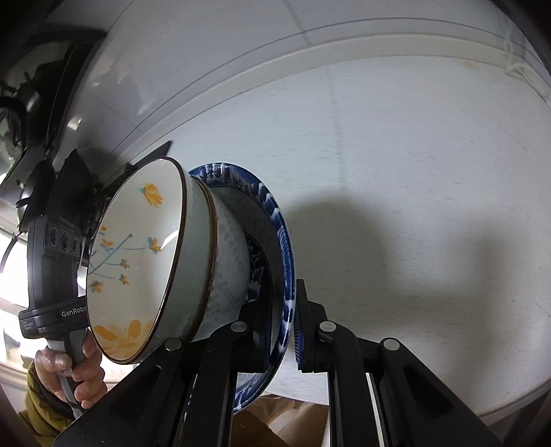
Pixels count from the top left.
### the point at (335, 64) vs the point at (150, 224), which is further away
Return JSON.
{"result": "point at (335, 64)"}

### How far back from the lens is the point at (363, 283)? (in m) Return JSON.
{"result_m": 0.182}

### For this photo, is the point at (273, 104) or the point at (113, 145) closer to the camera? Return JSON.
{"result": "point at (273, 104)"}

